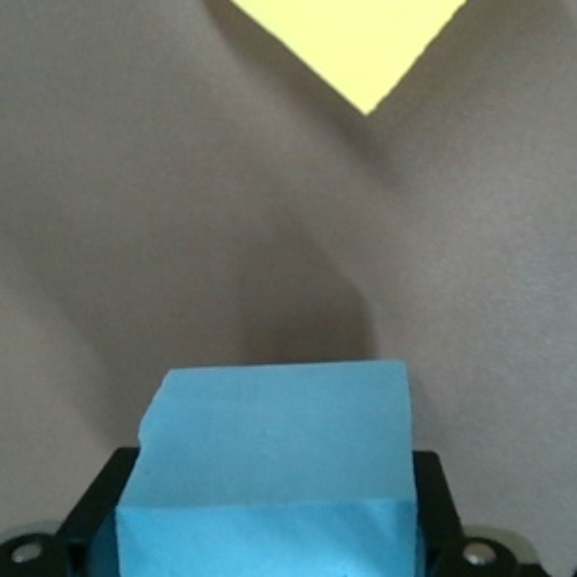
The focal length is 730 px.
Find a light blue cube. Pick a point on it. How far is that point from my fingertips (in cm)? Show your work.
Where the fingertips would meet: pixel (274, 512), depth ≈ 16.4 cm
Light blue cube: pixel (269, 530), depth ≈ 12.8 cm
Ahead = object depth − fingertip depth = 12.8 − 16.4 = -3.6 cm
Right of the fingertips ≈ 0.2 cm
Down from the fingertips ≈ -1.1 cm
Distance = √(ahead² + right² + down²) = √((-3.6)² + 0.2² + (-1.1)²) = 3.8 cm
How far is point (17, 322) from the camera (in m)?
0.205
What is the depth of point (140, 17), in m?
0.185
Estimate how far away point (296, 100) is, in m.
0.188
